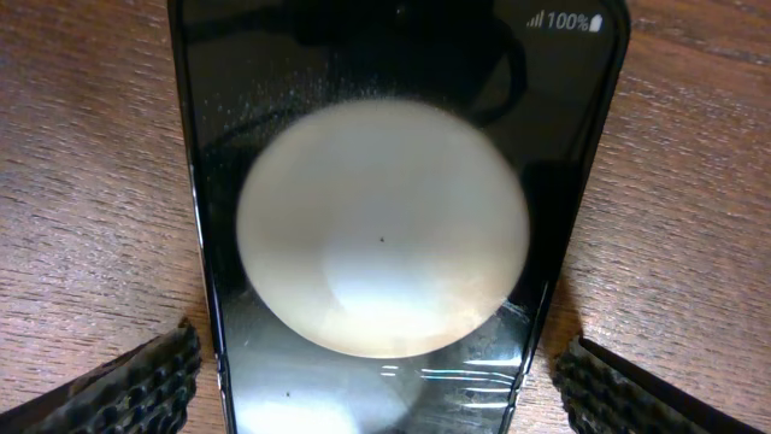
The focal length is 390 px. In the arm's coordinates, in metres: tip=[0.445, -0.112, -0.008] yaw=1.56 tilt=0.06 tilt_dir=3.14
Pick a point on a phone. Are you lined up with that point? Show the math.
Phone: at (510, 62)
Where the gripper would land: (382, 356)
Offset right in the image ≈ 0.021 m
Offset up in the image ≈ 0.067 m
Image right, in the arm's axes = (cos(yaw), sin(yaw)) = (cos(1.56), sin(1.56)) = (0.011, 1.000)
Image up, in the arm's axes = (-sin(yaw), cos(yaw)) = (-1.000, 0.011)
Move = offset right * image right + offset up * image up = 0.021 * (0.011, 1.000) + 0.067 * (-1.000, 0.011) = (-0.067, 0.022) m
New position = tip + move = (0.445, -0.112) + (-0.067, 0.022) = (0.378, -0.090) m
Distance to move = sqrt((-0.067)^2 + 0.022^2) = 0.071 m
Lined up (within 0.02 m)? 0.071 >= 0.02, so no
